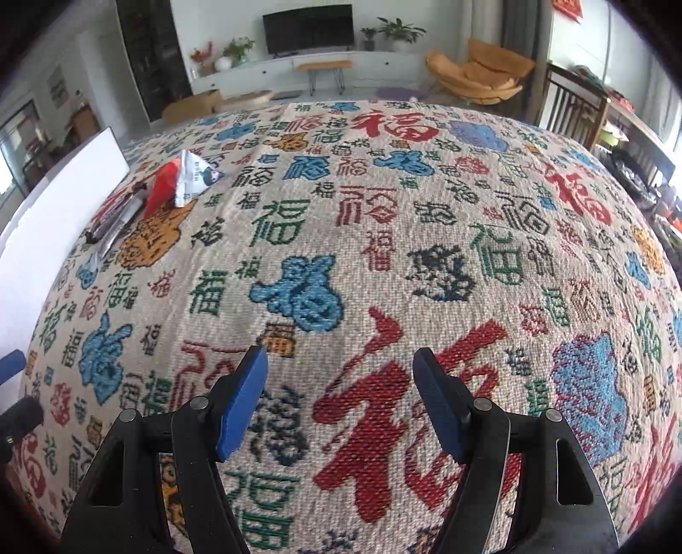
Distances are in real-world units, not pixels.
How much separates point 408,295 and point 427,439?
3.34 inches

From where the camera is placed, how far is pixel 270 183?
9.23 inches

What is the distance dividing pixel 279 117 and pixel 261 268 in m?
0.300

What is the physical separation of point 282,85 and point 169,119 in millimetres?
1247

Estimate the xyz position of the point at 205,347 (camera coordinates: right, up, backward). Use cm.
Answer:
(-8.2, -4.0, -14.5)

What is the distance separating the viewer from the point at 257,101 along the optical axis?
1931mm

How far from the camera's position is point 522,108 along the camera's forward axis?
145.2cm

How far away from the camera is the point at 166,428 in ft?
0.198

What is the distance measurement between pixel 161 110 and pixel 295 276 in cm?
355.3

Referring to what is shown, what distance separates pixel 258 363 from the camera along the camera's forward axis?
102 mm

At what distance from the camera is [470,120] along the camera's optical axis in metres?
0.327

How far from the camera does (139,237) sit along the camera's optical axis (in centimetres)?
21.4

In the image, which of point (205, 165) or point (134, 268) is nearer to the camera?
point (134, 268)

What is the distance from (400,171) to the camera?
23.4 centimetres

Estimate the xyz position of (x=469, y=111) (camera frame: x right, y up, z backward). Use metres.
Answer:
(0.239, 0.307, -0.358)

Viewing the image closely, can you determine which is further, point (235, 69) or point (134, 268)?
point (235, 69)

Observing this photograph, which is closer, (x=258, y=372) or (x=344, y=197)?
(x=258, y=372)
